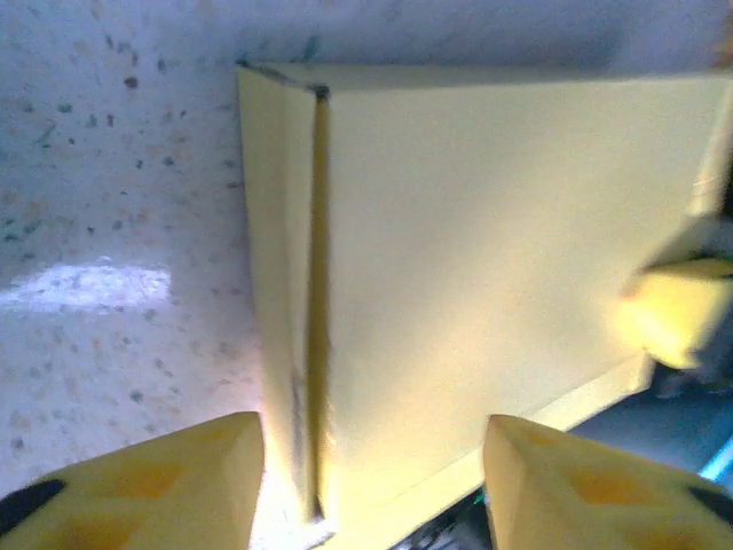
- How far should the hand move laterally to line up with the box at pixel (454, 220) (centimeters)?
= 2 to the right
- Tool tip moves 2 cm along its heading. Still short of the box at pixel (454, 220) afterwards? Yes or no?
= Yes
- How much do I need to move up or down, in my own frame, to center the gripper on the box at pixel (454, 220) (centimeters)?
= 3 up
